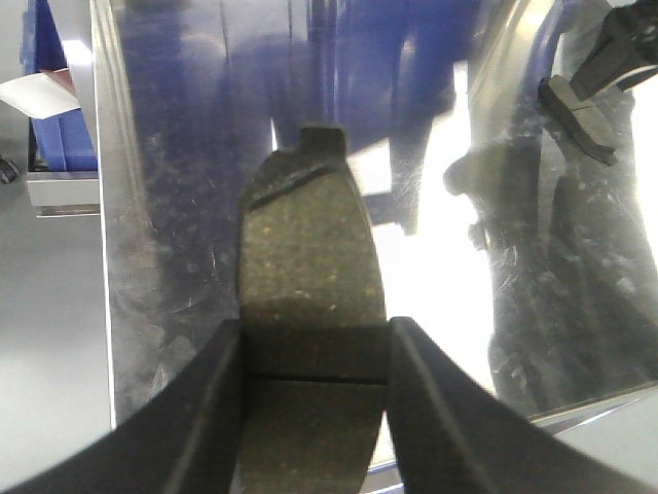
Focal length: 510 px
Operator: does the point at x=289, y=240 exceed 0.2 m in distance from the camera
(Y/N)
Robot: N
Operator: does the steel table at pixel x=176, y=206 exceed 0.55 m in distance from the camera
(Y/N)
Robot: N
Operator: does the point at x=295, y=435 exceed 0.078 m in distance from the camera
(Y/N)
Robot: Y
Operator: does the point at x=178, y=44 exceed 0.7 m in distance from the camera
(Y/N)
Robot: N
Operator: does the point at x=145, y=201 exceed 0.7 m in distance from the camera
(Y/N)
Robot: N
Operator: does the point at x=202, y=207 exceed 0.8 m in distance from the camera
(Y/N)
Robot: N
